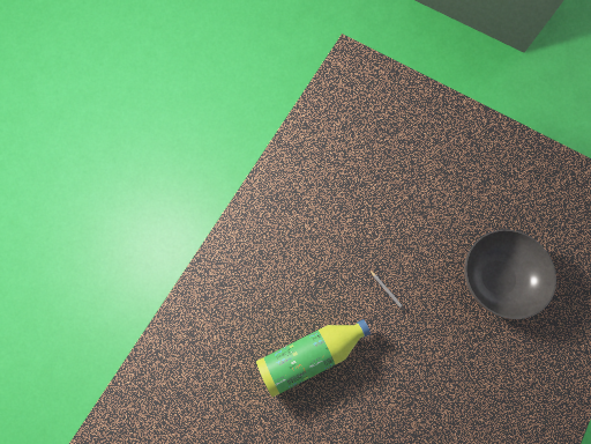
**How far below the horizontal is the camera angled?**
Approx. 74°

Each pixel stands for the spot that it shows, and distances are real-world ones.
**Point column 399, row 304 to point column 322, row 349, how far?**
Approx. 19.0 cm

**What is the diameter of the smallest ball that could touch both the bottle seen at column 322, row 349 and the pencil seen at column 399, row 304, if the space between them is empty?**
Approx. 8.0 cm

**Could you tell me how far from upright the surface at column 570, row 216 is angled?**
Approx. 90°

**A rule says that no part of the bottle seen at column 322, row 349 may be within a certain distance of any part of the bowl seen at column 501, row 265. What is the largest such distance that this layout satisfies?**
Approx. 20.4 cm

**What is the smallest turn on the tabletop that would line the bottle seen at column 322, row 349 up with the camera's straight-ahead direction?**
Approx. 63°

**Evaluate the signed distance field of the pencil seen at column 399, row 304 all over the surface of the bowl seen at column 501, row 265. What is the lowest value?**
Approx. 12.4 cm

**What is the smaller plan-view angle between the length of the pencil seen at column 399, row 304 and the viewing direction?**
Approx. 40°

